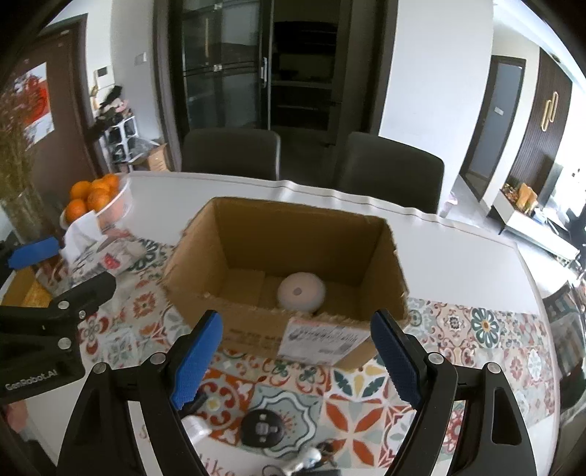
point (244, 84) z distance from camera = 116 cm
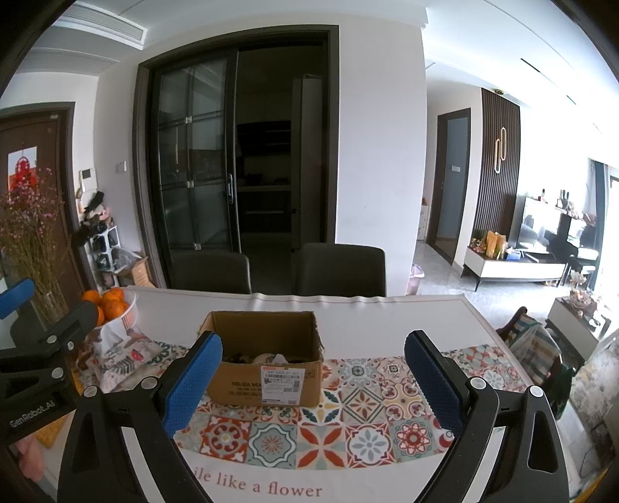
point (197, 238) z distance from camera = 177 cm
